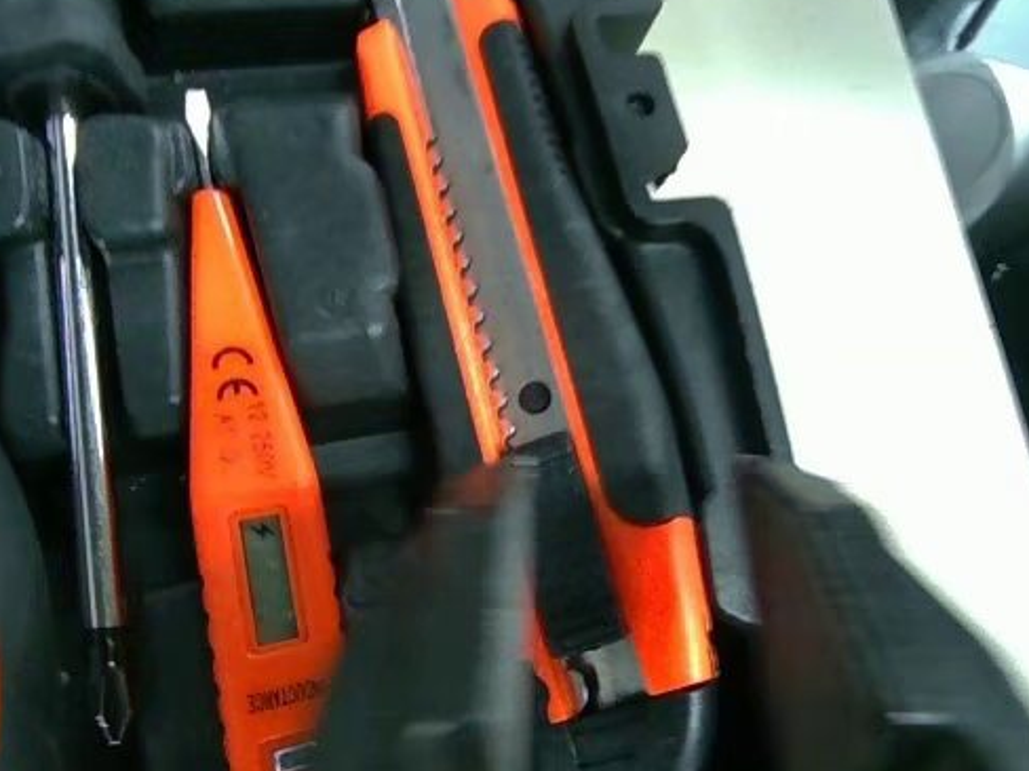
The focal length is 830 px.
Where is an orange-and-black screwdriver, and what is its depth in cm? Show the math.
Pixel: (260, 525)
Opposite edges: (193, 509), (322, 491)
Span in the image = √((322 − 193)² + (509 − 491)²) = 130 px
Actual span ≈ 1.8 cm
Depth = focal length × actual span / span in the image = 830 × 1.8 / 130 = 11.5 cm
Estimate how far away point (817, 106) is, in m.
0.190
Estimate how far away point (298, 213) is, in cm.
12.9
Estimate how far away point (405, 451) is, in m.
0.133
